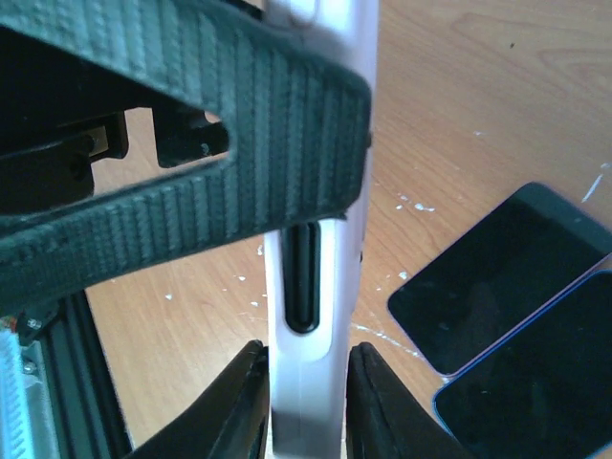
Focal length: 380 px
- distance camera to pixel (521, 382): 23.0 centimetres
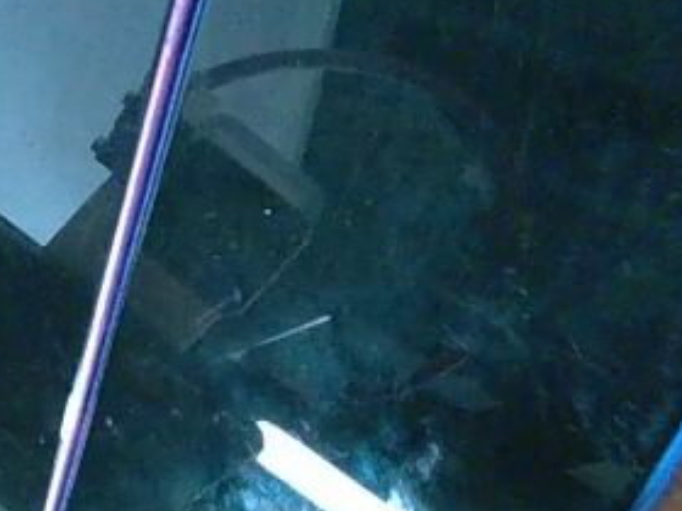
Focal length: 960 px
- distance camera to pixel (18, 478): 14.7 centimetres
